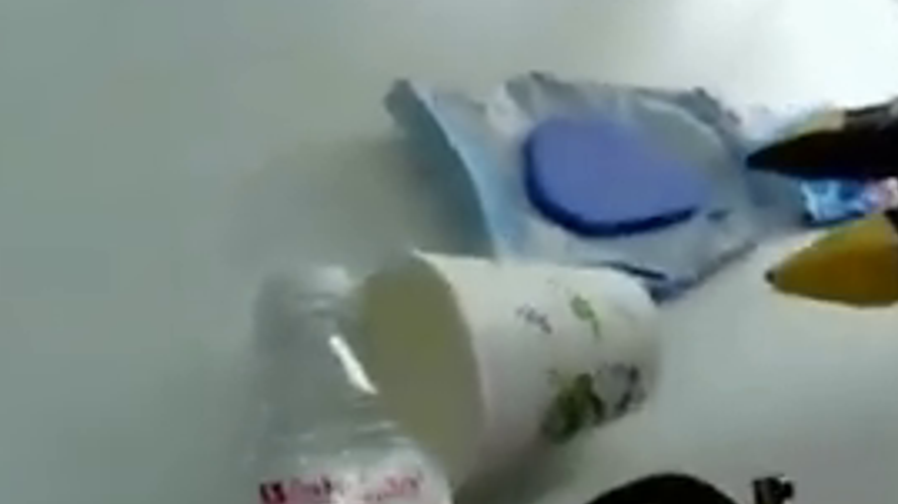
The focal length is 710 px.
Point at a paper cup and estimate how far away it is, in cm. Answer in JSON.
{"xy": [495, 355], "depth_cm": 17.2}
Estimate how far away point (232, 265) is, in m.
0.254
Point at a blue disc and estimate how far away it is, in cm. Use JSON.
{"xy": [599, 178], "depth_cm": 31.1}
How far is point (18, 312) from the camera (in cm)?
22.3
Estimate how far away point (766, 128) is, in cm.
38.2
